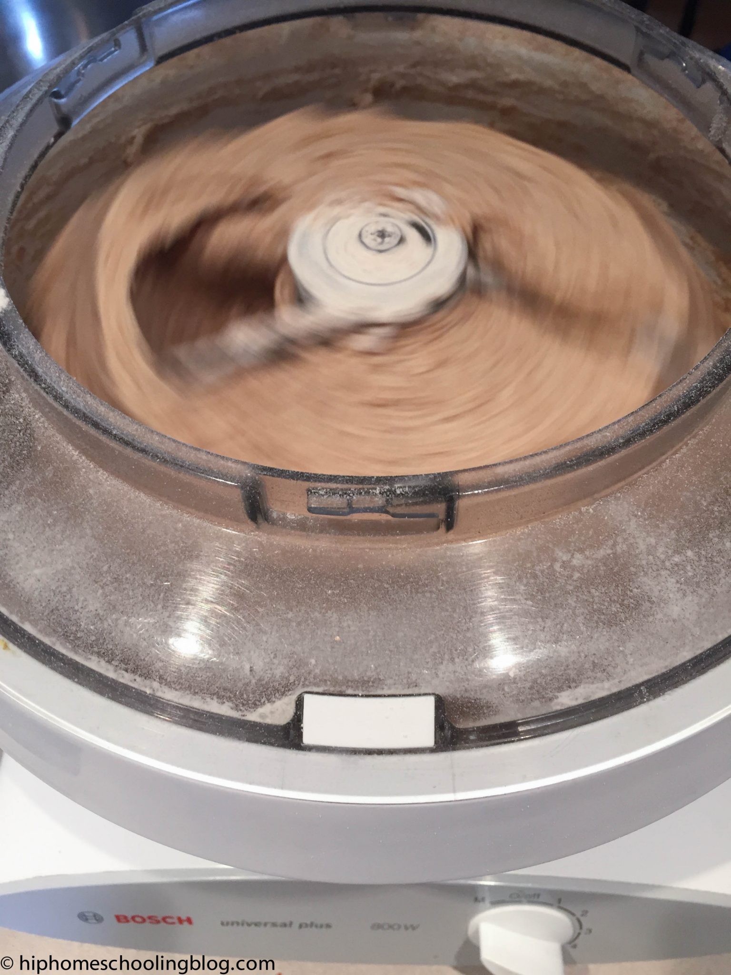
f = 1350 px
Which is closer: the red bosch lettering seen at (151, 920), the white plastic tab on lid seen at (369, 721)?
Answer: the white plastic tab on lid
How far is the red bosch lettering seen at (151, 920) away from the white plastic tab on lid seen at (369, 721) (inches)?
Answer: 5.7 inches
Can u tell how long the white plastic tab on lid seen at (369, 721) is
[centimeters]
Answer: 4.1 centimeters
